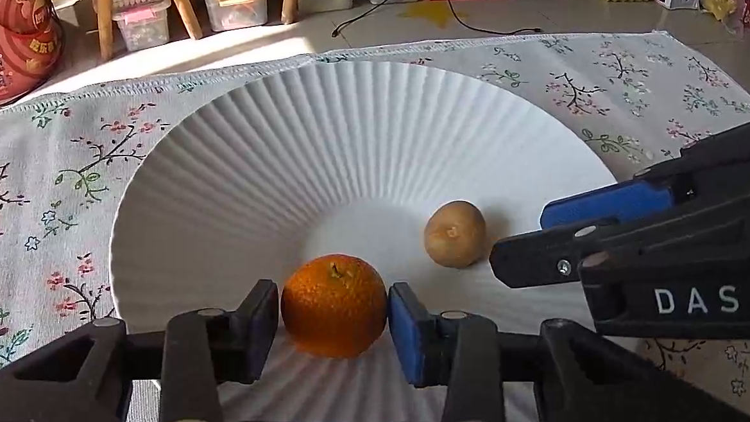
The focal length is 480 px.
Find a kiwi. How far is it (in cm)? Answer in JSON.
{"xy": [454, 233], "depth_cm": 18.8}
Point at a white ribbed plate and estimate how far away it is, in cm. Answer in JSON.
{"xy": [347, 142], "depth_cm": 23.8}
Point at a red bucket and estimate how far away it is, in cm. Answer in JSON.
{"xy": [4, 19], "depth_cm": 84.1}
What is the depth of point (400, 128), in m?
0.241
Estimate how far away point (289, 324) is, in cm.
13.9
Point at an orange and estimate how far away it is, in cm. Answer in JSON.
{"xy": [335, 304], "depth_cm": 13.6}
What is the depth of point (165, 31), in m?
1.050
